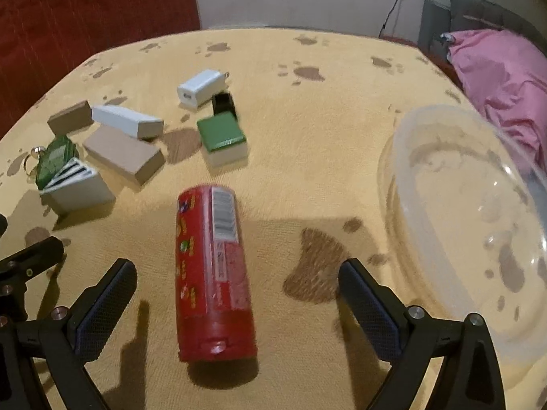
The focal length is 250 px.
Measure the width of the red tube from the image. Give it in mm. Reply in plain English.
The width across the red tube works out to 33 millimeters.

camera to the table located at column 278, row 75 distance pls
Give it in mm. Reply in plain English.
The table has a depth from the camera of 266 millimeters.

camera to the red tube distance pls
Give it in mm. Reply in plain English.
The range from the camera to the red tube is 103 millimeters.

